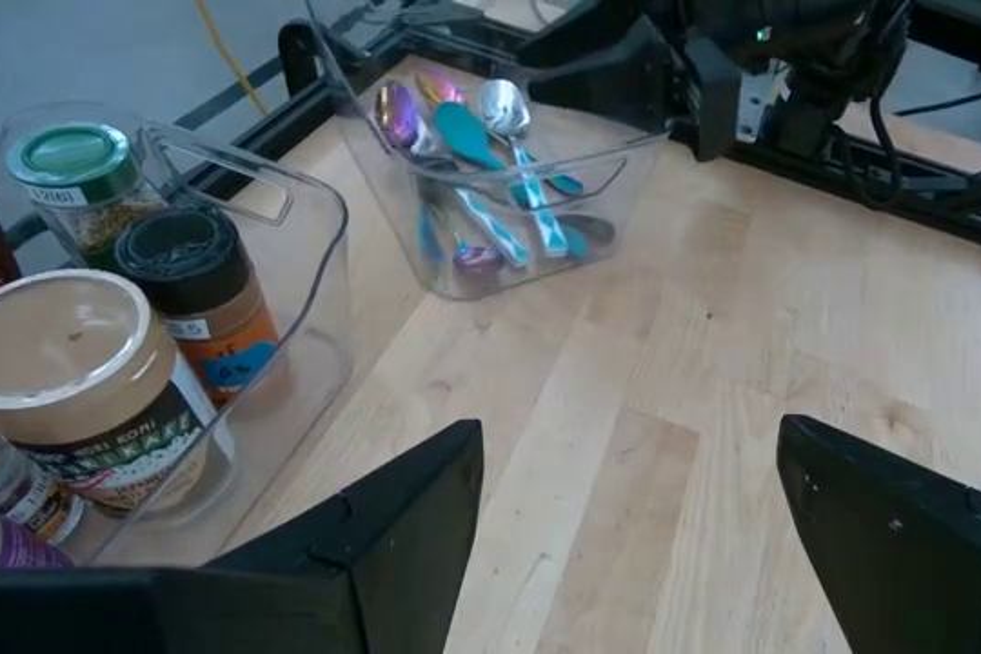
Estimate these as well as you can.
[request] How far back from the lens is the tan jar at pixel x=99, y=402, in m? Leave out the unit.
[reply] 0.189
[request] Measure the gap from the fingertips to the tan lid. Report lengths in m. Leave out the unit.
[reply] 0.206
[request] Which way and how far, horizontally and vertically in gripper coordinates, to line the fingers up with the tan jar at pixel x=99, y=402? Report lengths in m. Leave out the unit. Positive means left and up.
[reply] (+0.164, -0.030)
